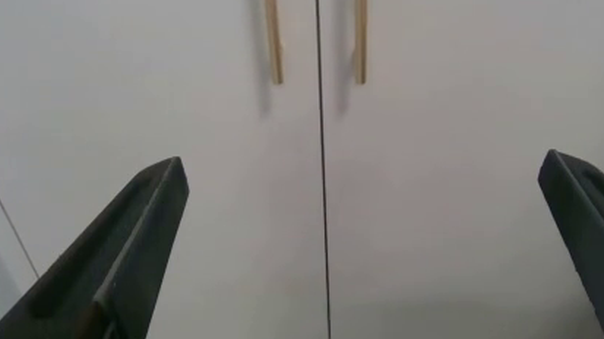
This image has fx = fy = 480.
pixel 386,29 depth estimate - 0.44 metres.
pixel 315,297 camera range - 0.63 metres.
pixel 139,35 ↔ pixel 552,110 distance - 0.41 metres.
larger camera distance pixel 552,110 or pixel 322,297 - Pixel 322,297.
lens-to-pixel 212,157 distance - 0.52 metres.
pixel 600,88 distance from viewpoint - 0.45 metres.
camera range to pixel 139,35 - 0.46 metres.
